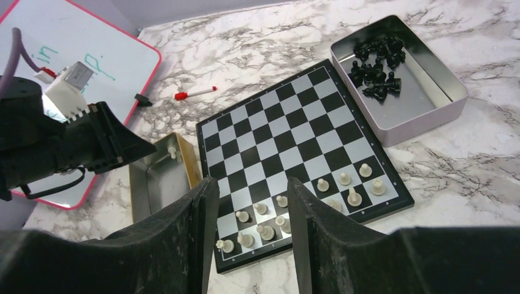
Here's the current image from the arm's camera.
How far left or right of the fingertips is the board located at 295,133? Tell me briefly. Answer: 6 centimeters right, roughly.
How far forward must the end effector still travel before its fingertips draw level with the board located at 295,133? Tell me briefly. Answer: 21 centimeters along the approach axis.
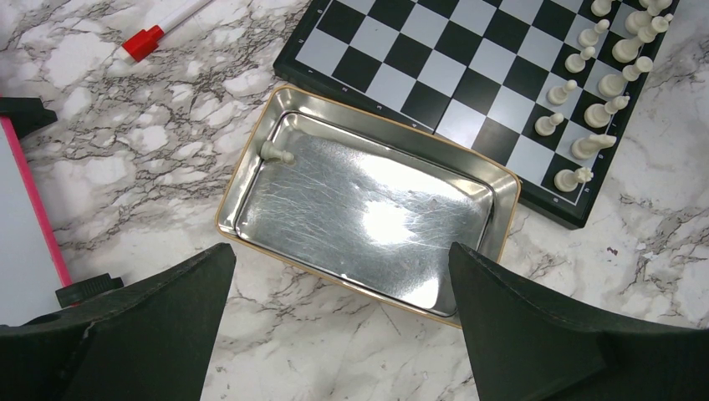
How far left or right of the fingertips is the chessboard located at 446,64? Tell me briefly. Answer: 8 centimeters right, roughly.
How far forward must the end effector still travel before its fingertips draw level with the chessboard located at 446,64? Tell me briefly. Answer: 20 centimeters along the approach axis.
